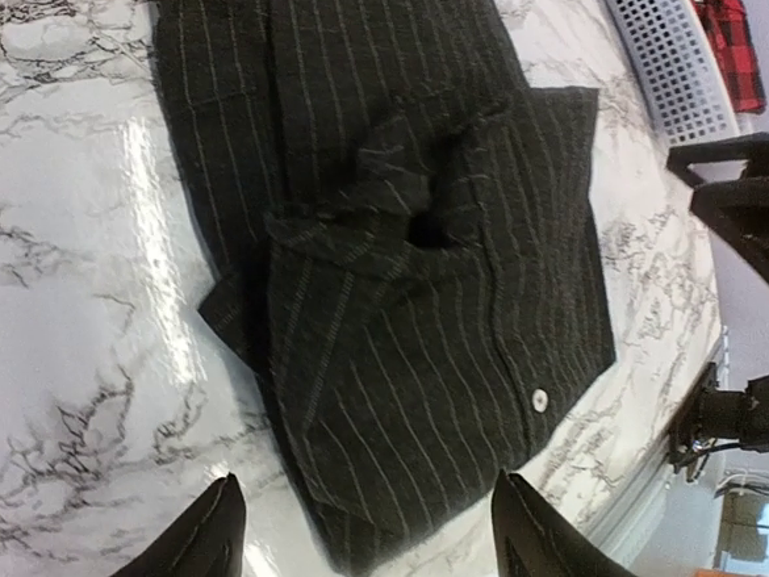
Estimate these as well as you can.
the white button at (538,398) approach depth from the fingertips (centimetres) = 10.1
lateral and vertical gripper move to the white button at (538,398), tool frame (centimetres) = 8.8 to the right, then 6.0 down
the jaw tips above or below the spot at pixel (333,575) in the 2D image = above
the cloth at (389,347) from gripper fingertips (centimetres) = 7.8
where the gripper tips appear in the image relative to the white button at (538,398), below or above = below
